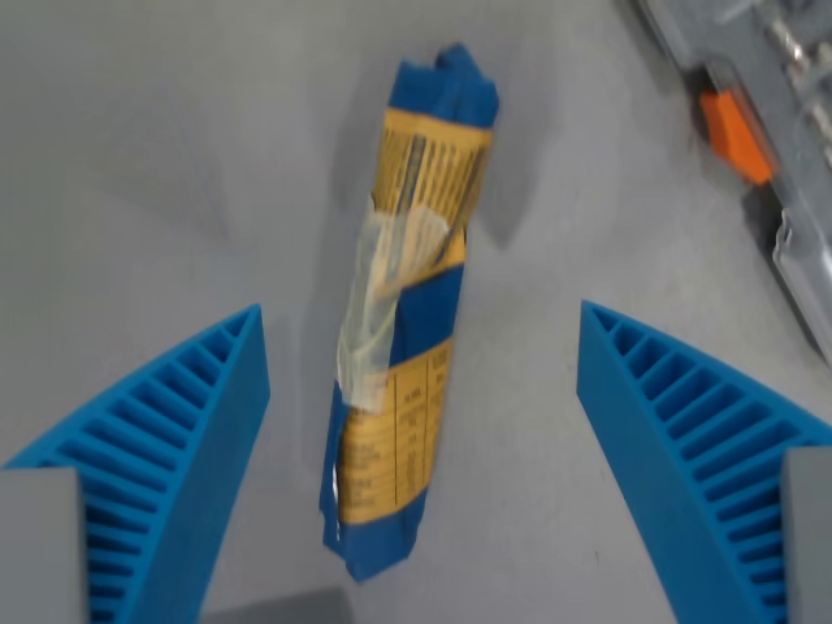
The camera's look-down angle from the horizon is 70°.
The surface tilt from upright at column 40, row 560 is 37°.
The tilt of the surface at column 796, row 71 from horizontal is 9°.
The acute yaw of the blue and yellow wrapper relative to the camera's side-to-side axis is 82°.
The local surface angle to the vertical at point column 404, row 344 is 44°.
